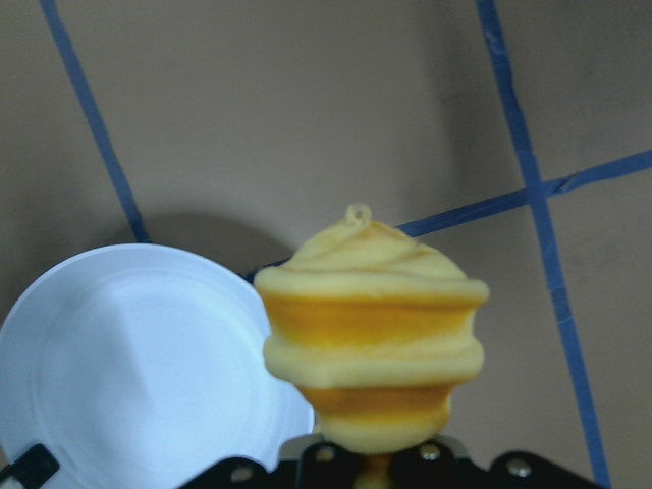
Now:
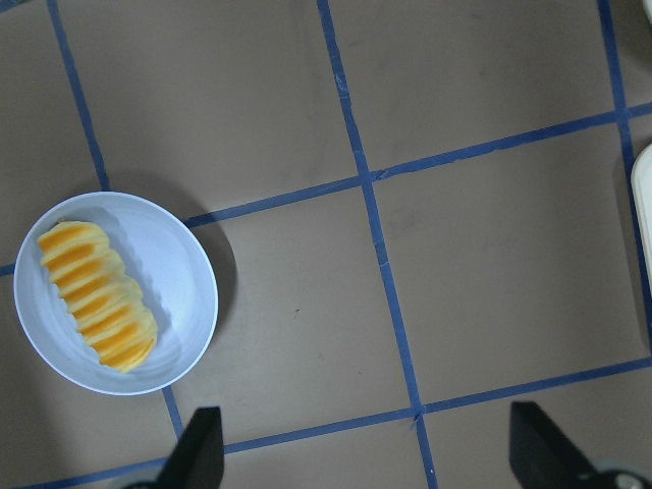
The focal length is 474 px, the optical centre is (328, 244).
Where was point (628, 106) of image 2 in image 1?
out of view
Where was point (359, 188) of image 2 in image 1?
[526, 209]
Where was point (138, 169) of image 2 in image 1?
[185, 201]
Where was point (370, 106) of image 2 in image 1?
[544, 78]
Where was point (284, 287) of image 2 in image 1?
hidden
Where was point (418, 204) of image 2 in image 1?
[621, 227]
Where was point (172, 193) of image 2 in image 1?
[238, 232]
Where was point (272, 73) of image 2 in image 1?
[383, 38]
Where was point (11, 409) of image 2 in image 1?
out of view
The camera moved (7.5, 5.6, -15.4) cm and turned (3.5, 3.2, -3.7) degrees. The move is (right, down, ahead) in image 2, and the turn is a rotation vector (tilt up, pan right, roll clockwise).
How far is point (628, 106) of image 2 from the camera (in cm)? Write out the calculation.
Same point in image 1: out of view, so can't triangulate
Depth by eye ~ 42.5 cm
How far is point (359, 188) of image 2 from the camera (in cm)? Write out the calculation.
Same point in image 1: (526, 209)
Lens distortion: small
Without the rotation = (526, 209) rotated by (-3.5, -3.2, 3.7) degrees = (496, 250)
Shift in x = 496 - 359 = 137 px
Pixels from centre = 496 - 328 = 168 px
Depth = (focal length * move right - pixels from centre * move ahead) / shift = (474 * 7.5 - 168 * (-15.4)) / 137 = (3555 - (-2587.2)) / 137 = 6142.2 / 137 = 44.8 cm
